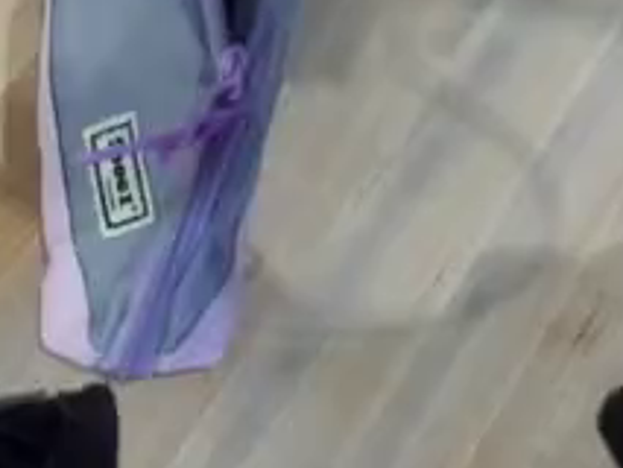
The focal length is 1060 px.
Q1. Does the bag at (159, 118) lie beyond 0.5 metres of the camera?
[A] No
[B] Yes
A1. [A]

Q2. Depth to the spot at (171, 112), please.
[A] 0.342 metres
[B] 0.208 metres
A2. [A]

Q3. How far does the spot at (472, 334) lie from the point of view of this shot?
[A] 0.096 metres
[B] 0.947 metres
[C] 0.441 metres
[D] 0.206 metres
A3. [C]

